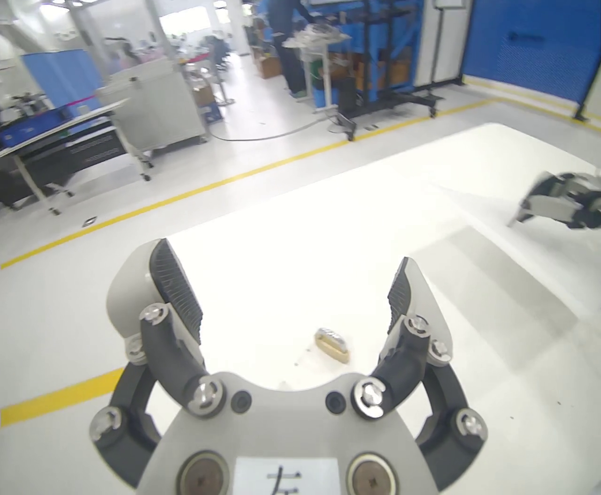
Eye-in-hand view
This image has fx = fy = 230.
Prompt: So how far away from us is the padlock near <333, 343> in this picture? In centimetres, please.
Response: In this image, the depth of the padlock near <333, 343> is roughly 26 centimetres.

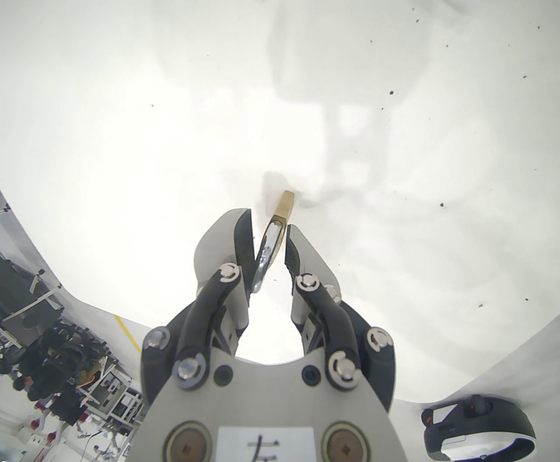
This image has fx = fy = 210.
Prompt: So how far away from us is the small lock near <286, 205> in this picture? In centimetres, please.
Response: In this image, the depth of the small lock near <286, 205> is roughly 13 centimetres.

